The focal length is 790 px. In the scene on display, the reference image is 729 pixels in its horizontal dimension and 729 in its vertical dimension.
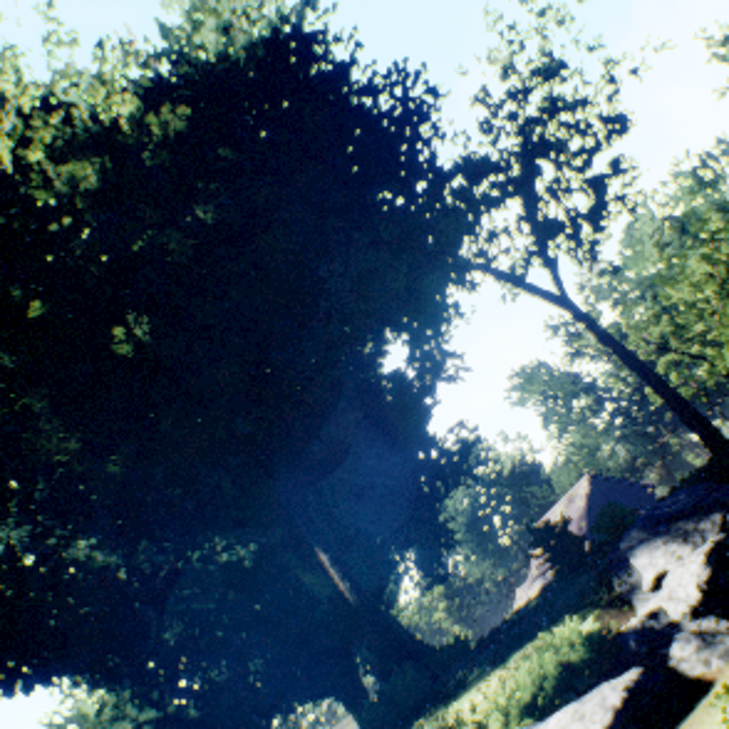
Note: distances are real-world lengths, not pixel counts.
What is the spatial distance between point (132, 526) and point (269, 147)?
14.3 metres

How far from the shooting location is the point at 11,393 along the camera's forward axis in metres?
31.7

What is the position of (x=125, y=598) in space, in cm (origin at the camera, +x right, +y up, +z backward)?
(-851, -843, -2882)

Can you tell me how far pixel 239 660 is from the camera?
41.7 metres

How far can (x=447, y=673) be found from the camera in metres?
24.6

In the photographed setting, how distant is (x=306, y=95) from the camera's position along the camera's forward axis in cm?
3038

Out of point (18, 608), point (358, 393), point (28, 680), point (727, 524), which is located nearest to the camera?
point (727, 524)

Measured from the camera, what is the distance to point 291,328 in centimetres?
3156

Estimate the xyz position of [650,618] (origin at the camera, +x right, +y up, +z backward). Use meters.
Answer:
(5.90, -5.22, -15.72)

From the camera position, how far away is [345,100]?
30.3m

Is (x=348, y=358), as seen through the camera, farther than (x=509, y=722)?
Yes

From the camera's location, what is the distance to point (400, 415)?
43.2 m

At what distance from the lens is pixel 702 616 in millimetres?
15359

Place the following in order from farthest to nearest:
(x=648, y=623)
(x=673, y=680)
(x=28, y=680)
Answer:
(x=28, y=680) → (x=648, y=623) → (x=673, y=680)

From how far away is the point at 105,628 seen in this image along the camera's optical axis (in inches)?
1202

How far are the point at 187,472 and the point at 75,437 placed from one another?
376 centimetres

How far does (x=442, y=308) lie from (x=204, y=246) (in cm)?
1314

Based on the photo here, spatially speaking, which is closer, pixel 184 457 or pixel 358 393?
pixel 184 457

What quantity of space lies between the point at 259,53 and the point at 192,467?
14.6 metres

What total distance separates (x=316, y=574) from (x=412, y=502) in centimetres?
1907

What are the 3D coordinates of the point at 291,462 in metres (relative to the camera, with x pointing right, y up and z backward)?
(-3.01, -4.16, -33.69)

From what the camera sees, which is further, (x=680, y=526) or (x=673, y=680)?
(x=680, y=526)

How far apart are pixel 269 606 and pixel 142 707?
26.7 feet
